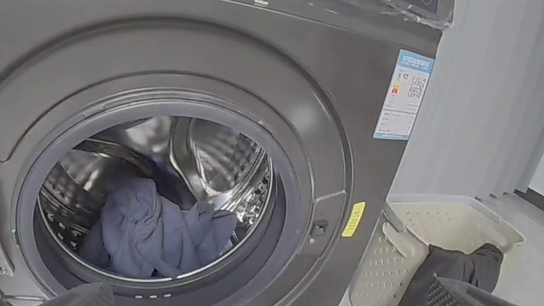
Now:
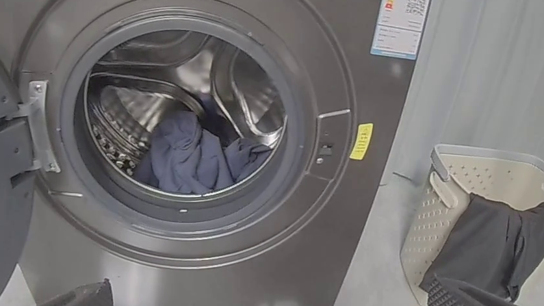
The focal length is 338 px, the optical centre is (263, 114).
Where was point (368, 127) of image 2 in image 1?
[361, 205]
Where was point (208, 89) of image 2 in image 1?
[162, 149]
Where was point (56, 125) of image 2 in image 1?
[11, 224]
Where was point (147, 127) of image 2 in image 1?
[85, 185]
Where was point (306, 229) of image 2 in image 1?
[291, 305]
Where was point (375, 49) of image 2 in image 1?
[378, 132]
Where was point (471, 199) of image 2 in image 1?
[430, 250]
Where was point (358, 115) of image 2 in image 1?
[353, 195]
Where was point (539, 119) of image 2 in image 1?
[459, 155]
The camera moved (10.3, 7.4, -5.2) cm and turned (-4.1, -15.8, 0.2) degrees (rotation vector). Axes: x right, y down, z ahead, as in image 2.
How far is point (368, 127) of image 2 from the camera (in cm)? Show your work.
Match in image 1: (361, 205)
Lens distortion: small
With the camera's turn undone = (361, 205) rotated by (4.1, 15.8, -0.2) degrees = (471, 189)
Shift in x = 471 − 368 = 103 px
Pixels from centre = 471 − 263 = 208 px
Depth = (focal length × move right − pixels from centre × move ahead) / shift = (338 × 10.3 − 208 × (-5.2)) / 103 = (3481.4 − (-1081.6)) / 103 = 4563 / 103 = 44.3 cm
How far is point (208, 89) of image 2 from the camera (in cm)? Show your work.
Match in image 1: (162, 149)
Lens distortion: small
With the camera's turn undone = (162, 149) rotated by (4.1, 15.8, -0.2) degrees = (258, 124)
Shift in x = 258 − 208 = 50 px
Pixels from centre = 258 − 263 = -5 px
Depth = (focal length × move right − pixels from centre × move ahead) / shift = (338 × 10.3 − (-5) × (-5.2)) / 50 = (3481.4 − 26) / 50 = 3455.4 / 50 = 69.1 cm
